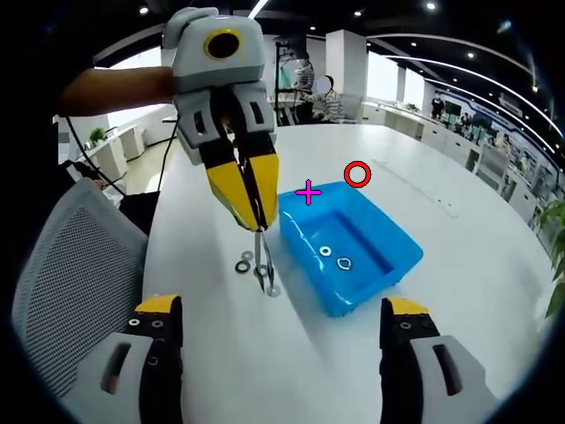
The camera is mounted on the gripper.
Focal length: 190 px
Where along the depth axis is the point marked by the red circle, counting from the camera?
~0.414 m
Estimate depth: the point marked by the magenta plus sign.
~0.262 m
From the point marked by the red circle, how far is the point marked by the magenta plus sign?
~0.216 m
